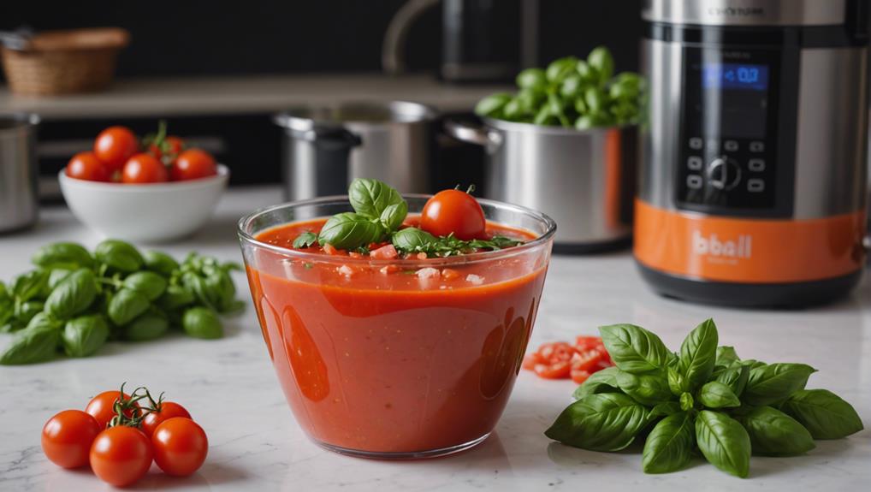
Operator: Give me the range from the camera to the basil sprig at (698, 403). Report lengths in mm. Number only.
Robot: 934
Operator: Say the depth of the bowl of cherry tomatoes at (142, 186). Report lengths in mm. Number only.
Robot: 1312
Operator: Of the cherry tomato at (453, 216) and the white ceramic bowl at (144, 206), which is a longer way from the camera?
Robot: white ceramic bowl
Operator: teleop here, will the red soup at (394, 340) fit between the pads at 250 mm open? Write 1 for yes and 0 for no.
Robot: 1
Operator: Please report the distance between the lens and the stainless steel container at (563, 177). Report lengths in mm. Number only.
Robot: 1288
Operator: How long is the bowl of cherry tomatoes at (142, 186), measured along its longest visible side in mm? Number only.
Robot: 121
